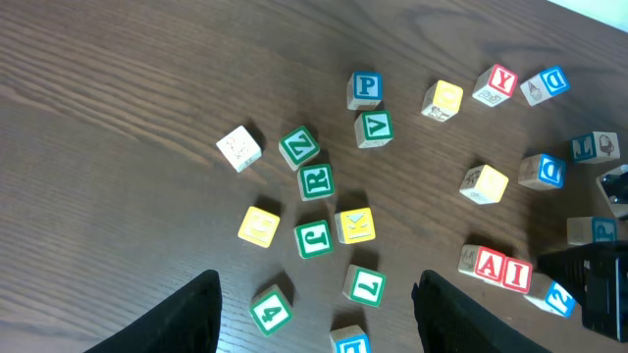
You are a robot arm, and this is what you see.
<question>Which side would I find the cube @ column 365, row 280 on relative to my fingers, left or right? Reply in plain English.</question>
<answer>Easy: right.</answer>
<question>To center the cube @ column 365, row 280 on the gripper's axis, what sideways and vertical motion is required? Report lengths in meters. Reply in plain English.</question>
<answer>To center the cube @ column 365, row 280 on the tool axis, the gripper moves 0.046 m to the right and 0.143 m down.</answer>
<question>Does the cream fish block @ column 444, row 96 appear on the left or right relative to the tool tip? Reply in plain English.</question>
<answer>Right!</answer>
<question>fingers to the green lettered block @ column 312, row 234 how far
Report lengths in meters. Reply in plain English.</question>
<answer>About 0.200 m straight-line.</answer>
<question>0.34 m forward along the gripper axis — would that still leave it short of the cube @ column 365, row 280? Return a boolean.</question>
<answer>false</answer>
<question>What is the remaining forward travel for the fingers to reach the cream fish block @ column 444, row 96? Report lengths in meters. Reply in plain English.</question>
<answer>It's 0.268 m.</answer>
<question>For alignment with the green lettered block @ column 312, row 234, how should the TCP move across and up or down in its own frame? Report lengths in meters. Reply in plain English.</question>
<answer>Go 0.003 m to the left and 0.105 m down.</answer>
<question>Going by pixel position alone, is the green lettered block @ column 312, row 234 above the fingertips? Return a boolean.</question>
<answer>True.</answer>
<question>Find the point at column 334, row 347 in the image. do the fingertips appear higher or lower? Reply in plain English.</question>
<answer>The fingertips are higher in the image.</answer>
